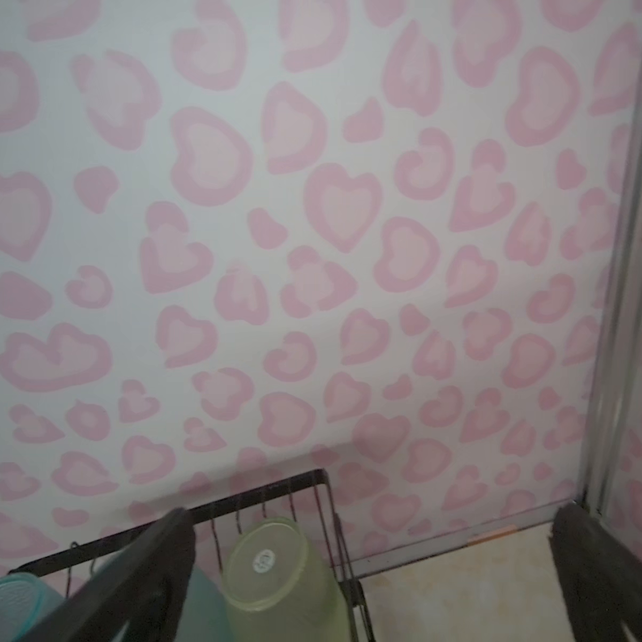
In the photo, the dish rack @ x=209, y=516 is found to the left of the gripper.
Along where the gripper points, the separation between its tips and the dish rack @ x=209, y=516 is 15.8 cm.
